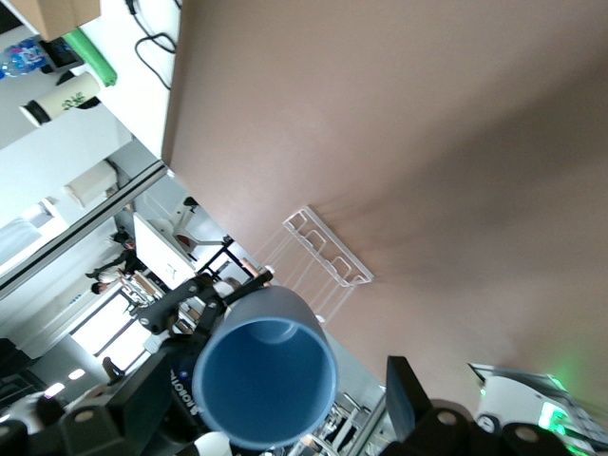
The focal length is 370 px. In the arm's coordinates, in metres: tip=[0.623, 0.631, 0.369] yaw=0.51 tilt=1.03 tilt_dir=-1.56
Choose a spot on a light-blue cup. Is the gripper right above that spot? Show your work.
Light-blue cup: pixel (264, 380)
Going straight down, the gripper lands at: (545, 27)
Offset right in the picture ~ -0.030 m
Offset up in the picture ~ -0.129 m
Picture right, in the arm's axes = (cos(yaw), sin(yaw)) = (cos(0.51), sin(0.51)) = (0.873, 0.488)
Picture up, in the arm's axes = (-sin(yaw), cos(yaw)) = (-0.488, 0.873)
Move = offset right * picture right + offset up * picture up = -0.030 * (0.873, 0.488) + (-0.129) * (-0.488, 0.873) = (0.037, -0.127) m
New position = tip + move = (0.623, 0.631) + (0.037, -0.127) = (0.660, 0.504) m
Distance to move = sqrt(0.037**2 + (-0.127)**2) = 0.132 m
Lined up (within 0.02 m)? 0.132 >= 0.02, so no
